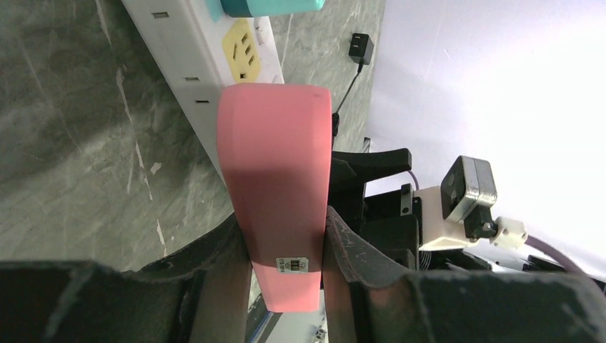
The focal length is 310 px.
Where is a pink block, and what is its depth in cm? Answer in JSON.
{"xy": [274, 125], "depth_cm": 8.3}
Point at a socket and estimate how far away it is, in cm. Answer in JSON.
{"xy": [239, 42], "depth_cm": 16.1}
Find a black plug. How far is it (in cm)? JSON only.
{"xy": [362, 46], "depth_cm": 47.3}
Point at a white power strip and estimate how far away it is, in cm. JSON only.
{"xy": [203, 43], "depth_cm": 13.8}
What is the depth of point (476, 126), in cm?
69.3
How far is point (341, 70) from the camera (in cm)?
47.5
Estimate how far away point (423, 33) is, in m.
0.65
